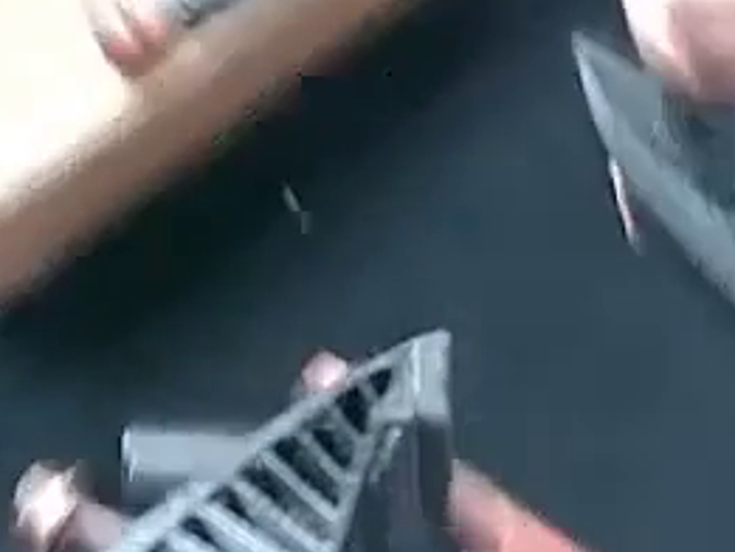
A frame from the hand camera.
Point (29,530) lies at roughly 27.4 cm from the camera.
Point (553,502) is at a depth of 27.2 cm.
As far as I can tell, point (525,435) is 27.7 cm from the camera.
Measured point to point, point (696,333) and point (243,108) are 11.4 cm apart.
The distance between the lens and point (578,173) is 29.5 cm.
